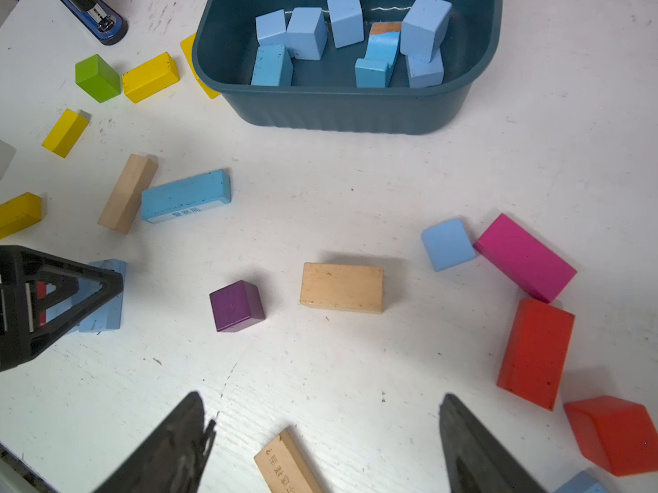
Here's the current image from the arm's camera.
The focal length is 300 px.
Question: For point (63, 329) and point (192, 144), whose distance to the camera is larger?
Answer: Point (192, 144) sits farther back.

Question: For this image, determine the depth of the bin located at (346, 111). Use centimetres.
Answer: Roughly 24.3 cm from the viewpoint.

Question: What's the camera's distance to point (233, 128) (centimetres)?
Answer: Estimated at 30.8 cm.

Question: Determine whether point (493, 324) is positioned at a distance of less than 9 cm from the camera.
Answer: No

